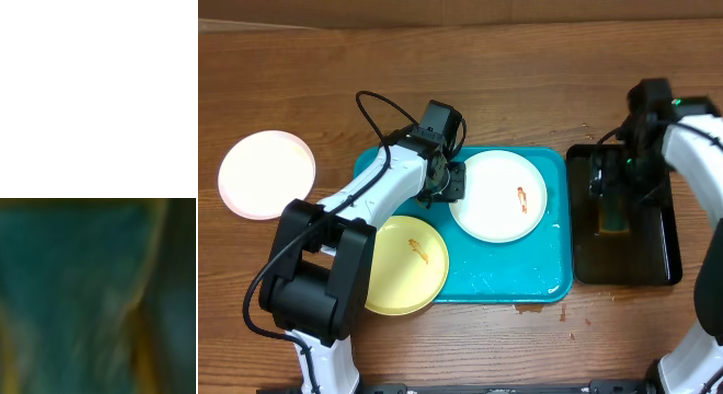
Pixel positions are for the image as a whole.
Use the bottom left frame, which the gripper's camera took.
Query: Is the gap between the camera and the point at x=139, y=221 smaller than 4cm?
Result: no
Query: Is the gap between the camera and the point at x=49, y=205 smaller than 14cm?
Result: yes
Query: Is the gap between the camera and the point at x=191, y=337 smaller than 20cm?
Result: yes
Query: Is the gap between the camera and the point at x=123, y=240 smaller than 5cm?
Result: no
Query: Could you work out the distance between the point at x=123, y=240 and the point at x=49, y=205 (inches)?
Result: roughly 0.8in
